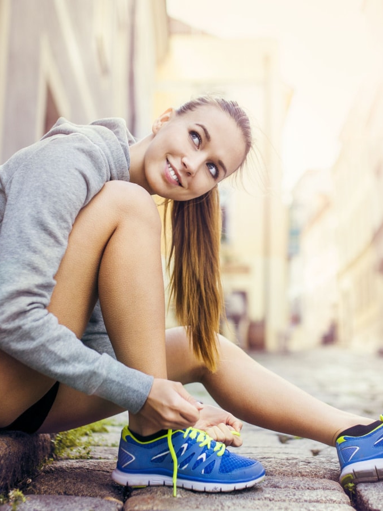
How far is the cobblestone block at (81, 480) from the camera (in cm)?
166.9
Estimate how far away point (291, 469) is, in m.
1.976
